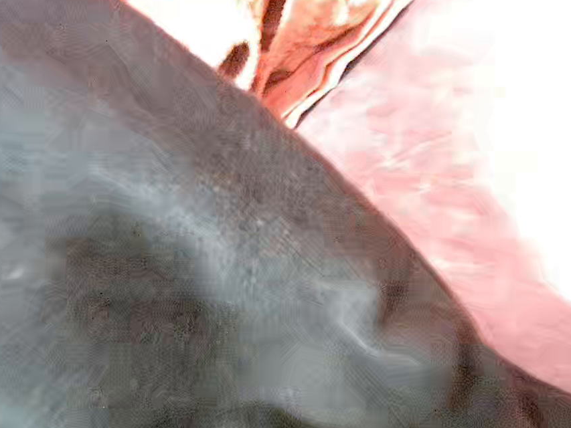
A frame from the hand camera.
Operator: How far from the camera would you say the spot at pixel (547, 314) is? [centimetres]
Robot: 14.8 cm
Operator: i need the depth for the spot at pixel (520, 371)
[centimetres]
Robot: 14.3 cm
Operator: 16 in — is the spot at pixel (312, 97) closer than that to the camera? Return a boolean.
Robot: true
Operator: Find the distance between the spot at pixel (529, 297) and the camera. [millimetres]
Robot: 154 mm
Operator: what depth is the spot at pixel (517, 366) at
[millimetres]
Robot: 145 mm
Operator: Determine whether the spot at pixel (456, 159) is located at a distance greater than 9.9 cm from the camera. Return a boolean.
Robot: true
